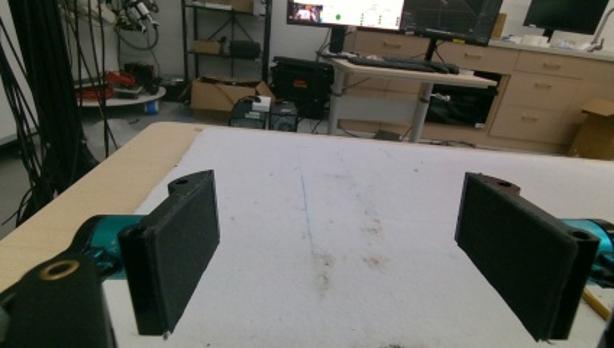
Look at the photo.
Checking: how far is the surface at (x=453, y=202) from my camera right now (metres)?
0.321 metres

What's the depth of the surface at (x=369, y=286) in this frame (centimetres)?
20.2 centimetres

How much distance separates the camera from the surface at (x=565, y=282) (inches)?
2.6 inches

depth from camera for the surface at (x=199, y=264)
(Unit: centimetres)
8.4 centimetres

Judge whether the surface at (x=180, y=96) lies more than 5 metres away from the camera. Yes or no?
No

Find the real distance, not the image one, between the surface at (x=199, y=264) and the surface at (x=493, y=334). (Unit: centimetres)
17.8 centimetres

